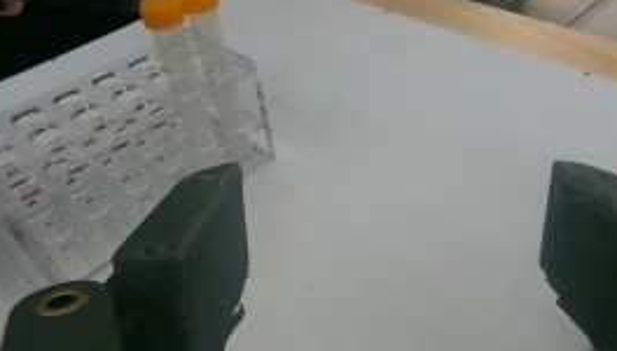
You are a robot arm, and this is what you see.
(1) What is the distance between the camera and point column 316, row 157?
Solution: 35.0 cm
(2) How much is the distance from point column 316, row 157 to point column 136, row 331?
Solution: 28.2 cm
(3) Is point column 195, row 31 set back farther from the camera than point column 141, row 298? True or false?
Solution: true
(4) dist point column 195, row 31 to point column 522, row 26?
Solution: 34.8 cm
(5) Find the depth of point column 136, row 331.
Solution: 7.2 cm
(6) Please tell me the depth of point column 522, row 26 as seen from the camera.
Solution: 49.2 cm
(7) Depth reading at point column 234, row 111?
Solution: 31.8 cm
